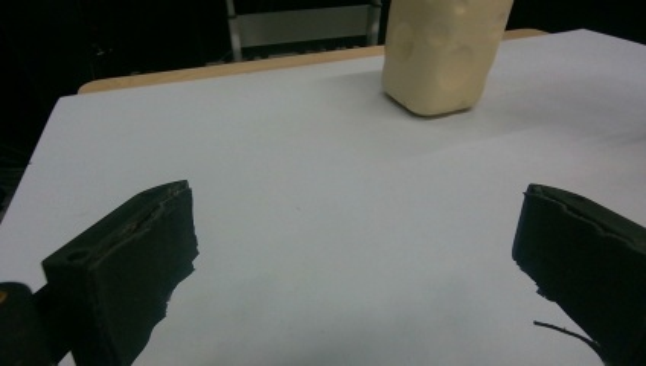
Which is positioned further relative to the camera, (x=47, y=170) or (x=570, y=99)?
(x=570, y=99)

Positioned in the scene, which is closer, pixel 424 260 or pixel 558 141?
pixel 424 260

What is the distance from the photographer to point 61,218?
205 millimetres

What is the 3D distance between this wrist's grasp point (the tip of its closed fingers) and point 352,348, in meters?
0.078

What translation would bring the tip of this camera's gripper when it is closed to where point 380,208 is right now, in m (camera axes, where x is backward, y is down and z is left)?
(-0.107, 0.010, -0.028)

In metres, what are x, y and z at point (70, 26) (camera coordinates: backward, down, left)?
(-1.107, -0.528, 0.848)

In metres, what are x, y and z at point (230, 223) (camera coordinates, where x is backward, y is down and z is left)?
(-0.206, 0.025, 0.057)

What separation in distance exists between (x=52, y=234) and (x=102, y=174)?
0.058 metres

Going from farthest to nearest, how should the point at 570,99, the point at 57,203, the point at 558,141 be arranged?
1. the point at 570,99
2. the point at 558,141
3. the point at 57,203

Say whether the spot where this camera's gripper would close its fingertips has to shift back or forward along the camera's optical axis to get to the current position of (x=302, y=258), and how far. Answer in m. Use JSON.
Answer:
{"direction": "forward", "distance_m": 0.075}

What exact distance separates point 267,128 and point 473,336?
0.724 ft

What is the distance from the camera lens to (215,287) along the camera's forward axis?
171 millimetres

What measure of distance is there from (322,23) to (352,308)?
1.788m

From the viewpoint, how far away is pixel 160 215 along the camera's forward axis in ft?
0.242

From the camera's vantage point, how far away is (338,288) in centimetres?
17.2

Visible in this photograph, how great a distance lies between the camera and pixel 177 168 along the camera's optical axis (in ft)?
0.809

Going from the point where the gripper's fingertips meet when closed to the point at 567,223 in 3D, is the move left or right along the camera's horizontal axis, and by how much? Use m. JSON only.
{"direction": "right", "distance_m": 0.045}

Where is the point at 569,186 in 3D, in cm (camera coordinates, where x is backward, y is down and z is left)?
(-24.1, 0.3, -18.3)

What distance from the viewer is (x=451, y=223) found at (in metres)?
0.210

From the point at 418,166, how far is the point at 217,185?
0.496ft

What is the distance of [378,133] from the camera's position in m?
0.293

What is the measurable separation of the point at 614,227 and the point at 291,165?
205 mm

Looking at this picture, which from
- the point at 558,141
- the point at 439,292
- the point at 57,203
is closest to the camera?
the point at 439,292

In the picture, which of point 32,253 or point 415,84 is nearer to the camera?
point 32,253

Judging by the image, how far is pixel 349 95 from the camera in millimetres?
354

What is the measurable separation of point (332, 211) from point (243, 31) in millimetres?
1637

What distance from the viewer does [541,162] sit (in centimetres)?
26.4
